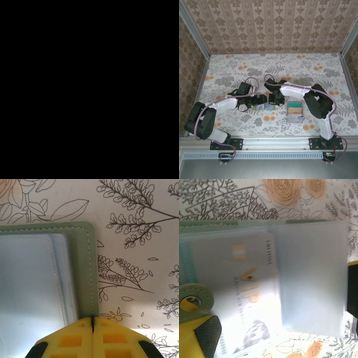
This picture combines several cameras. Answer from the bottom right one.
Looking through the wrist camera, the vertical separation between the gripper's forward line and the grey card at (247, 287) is 1.3 cm up.
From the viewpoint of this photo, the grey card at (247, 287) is 10.7 cm away.
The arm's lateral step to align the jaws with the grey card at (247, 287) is 3.0 cm to the left.
